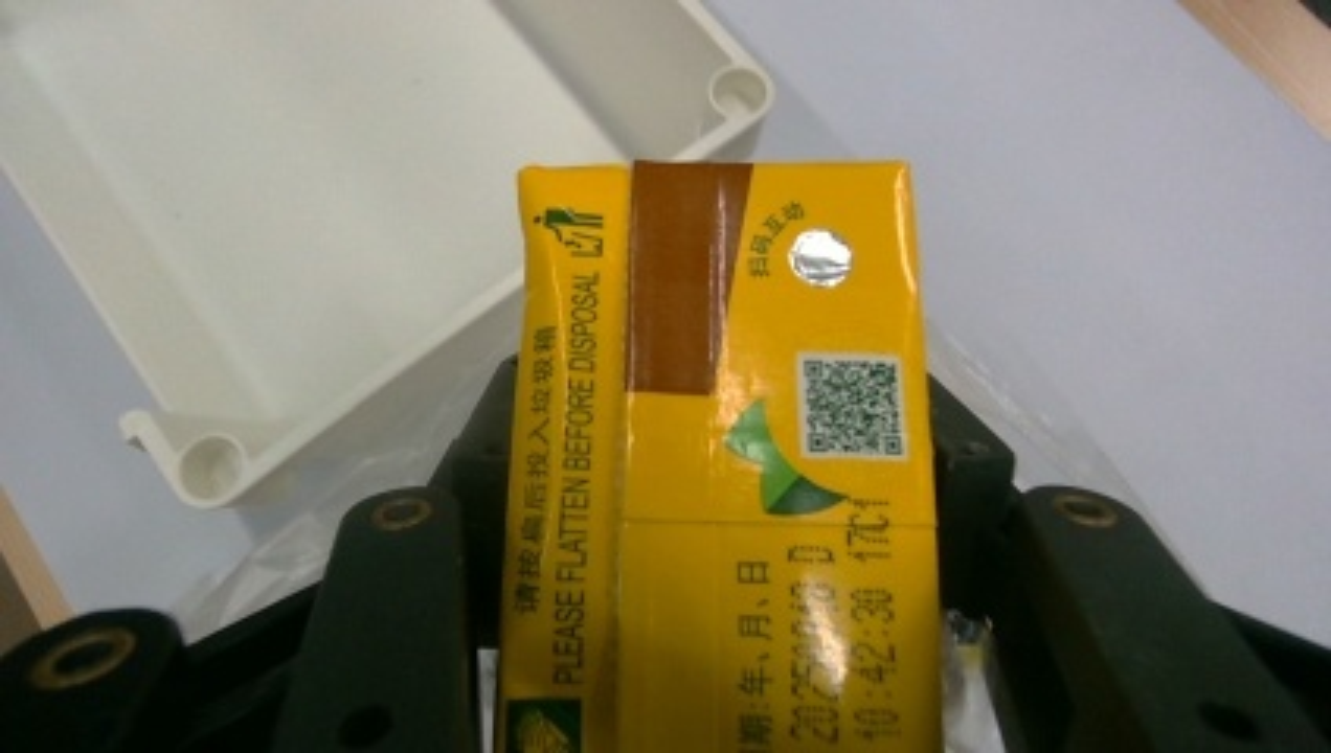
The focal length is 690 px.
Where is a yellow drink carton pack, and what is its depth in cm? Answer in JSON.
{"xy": [723, 560], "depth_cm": 6.9}
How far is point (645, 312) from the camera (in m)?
0.08
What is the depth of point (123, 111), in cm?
27.7
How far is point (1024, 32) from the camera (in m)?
0.29
